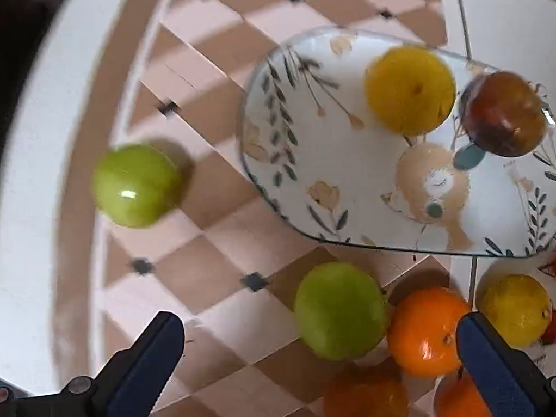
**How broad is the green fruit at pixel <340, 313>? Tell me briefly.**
Around 2.1 inches across.

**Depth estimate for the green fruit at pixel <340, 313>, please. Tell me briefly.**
7.1 inches from the camera.

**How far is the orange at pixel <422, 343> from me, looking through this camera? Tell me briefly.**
Around 7.4 inches.

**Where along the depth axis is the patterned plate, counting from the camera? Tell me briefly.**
Depth: 9.1 inches.

